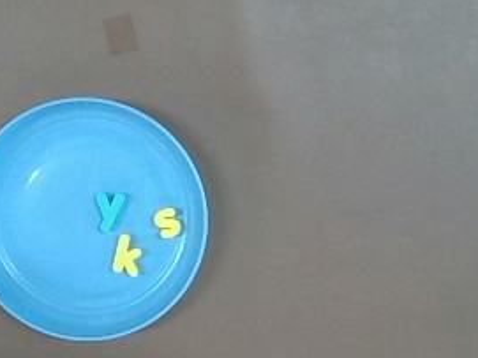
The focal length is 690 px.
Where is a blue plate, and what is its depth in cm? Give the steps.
Pixel: (36, 237)
Edges: (86, 97), (86, 341)
Span in the image = 341 - 97 = 244 px
True span ~ 19.9 cm
Depth = focal length * true span / span in the image = 690 * 19.9 / 244 = 56.3 cm
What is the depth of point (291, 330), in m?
0.587
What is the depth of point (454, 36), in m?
0.552
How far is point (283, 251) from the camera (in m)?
0.578
